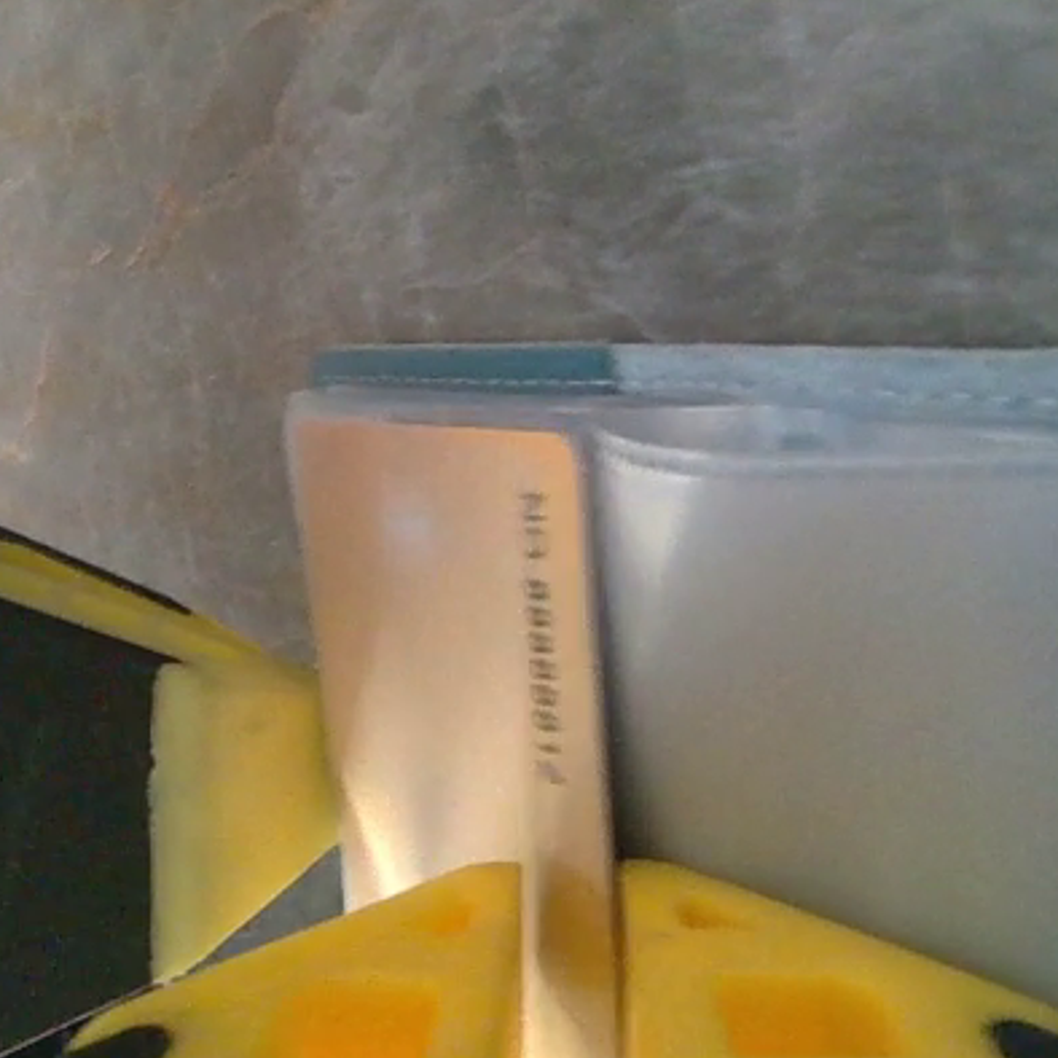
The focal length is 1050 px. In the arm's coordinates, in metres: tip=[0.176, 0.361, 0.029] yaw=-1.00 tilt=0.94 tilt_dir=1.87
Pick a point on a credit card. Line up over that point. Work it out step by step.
Credit card: pixel (441, 659)
Spot straight below the gripper: (576, 909)
Offset right in the picture ≈ -0.021 m
Offset up in the picture ≈ 0.018 m
Picture right, in the arm's axes = (cos(yaw), sin(yaw)) = (cos(-1.00), sin(-1.00)) = (0.540, -0.841)
Picture up, in the arm's axes = (-sin(yaw), cos(yaw)) = (0.841, 0.540)
Move = offset right × picture right + offset up × picture up = -0.021 × (0.540, -0.841) + 0.018 × (0.841, 0.540) = (0.004, 0.027) m
Goal = tip + move = (0.176, 0.361) + (0.004, 0.027) = (0.180, 0.388) m
Length of the move = √(0.004² + 0.027²) = 0.027 m
Lined up before moving (within 0.02 m)? 0.027 ≥ 0.02, so no
